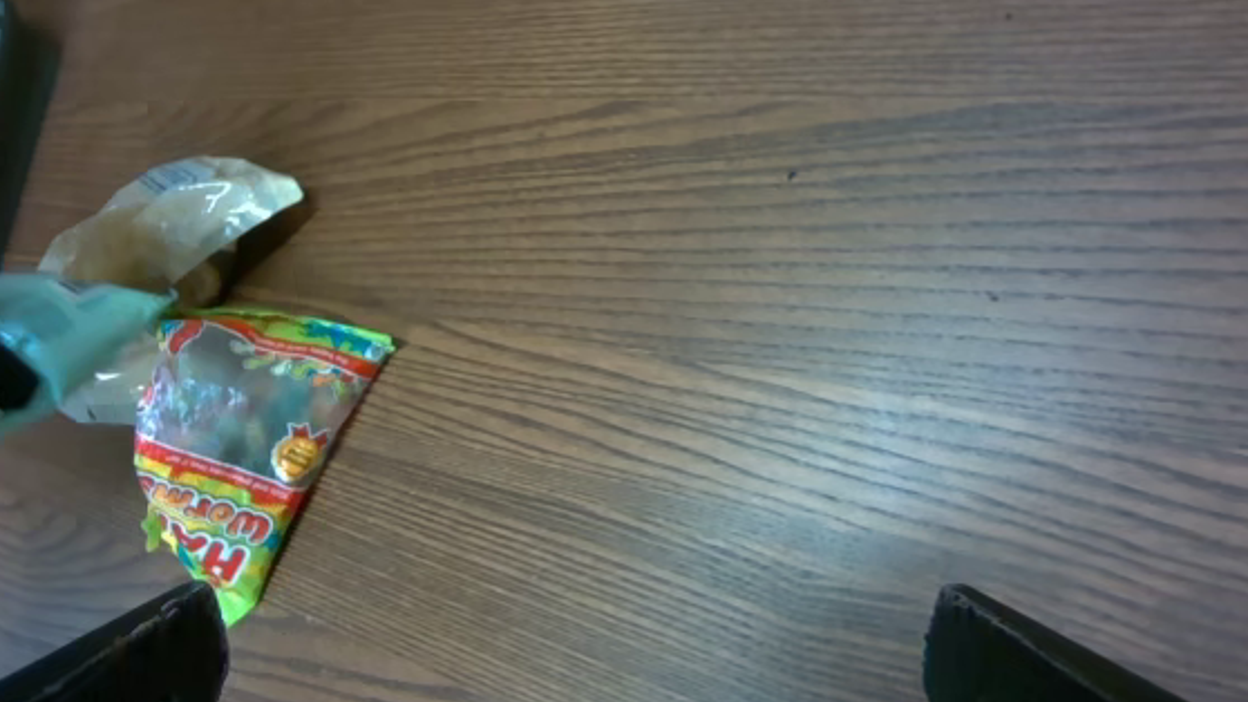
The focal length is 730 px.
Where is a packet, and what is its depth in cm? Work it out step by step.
Location: (267, 374)
Opposite edges: (146, 394), (312, 482)
Size in the image = √((312 - 146)² + (482 - 394)²) = 188 px
Real size ≈ 9.5 cm
Depth = focal length × real size / size in the image = 730 × 9.5 / 188 = 36.9 cm
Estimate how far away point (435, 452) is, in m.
0.354
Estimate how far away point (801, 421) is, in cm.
28.6
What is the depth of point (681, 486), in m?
0.301
